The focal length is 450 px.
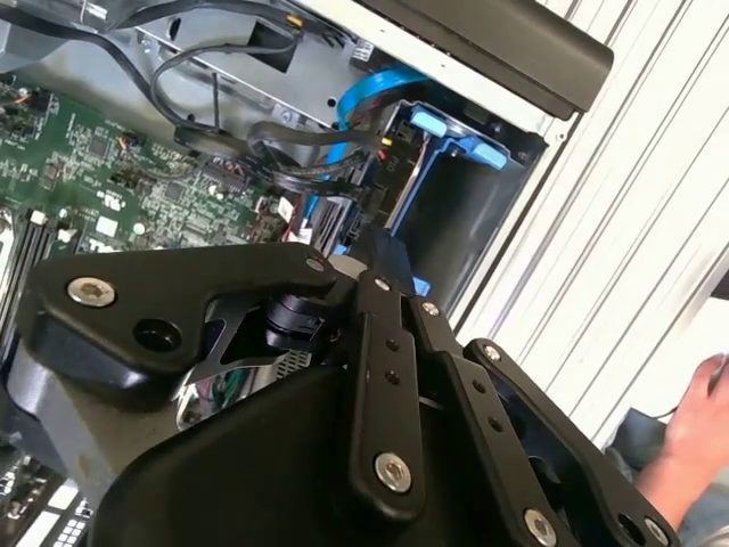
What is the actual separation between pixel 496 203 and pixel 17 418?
21.8 centimetres

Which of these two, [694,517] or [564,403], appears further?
[694,517]

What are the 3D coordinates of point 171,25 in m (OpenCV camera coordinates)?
(-0.100, -0.129, 0.234)

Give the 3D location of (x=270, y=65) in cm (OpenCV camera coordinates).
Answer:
(-5.0, -11.2, 24.5)

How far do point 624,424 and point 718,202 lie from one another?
0.372 metres

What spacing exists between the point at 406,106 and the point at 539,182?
0.230ft

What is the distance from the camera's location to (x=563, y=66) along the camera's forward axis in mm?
189

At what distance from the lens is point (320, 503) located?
6.3 cm

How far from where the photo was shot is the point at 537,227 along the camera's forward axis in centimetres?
38.1

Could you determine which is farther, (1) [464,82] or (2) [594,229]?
(2) [594,229]

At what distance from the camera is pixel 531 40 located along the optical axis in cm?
18.6

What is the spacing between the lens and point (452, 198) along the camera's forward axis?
0.976 ft

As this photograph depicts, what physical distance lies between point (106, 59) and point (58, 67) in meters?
0.034

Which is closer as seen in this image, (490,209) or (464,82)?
(464,82)

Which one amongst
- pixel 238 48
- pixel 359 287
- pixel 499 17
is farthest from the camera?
pixel 238 48

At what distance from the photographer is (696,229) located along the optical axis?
15.41 inches

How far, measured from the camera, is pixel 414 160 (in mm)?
215

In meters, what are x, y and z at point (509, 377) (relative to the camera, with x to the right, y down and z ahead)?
(0.036, 0.026, 0.111)

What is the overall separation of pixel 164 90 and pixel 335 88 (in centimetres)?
15.4

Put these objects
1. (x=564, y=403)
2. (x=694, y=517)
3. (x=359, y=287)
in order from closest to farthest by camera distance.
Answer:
(x=359, y=287) → (x=564, y=403) → (x=694, y=517)

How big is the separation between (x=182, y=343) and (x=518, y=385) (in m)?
0.078

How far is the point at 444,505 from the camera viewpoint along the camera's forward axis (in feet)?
0.232

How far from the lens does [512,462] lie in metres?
0.075
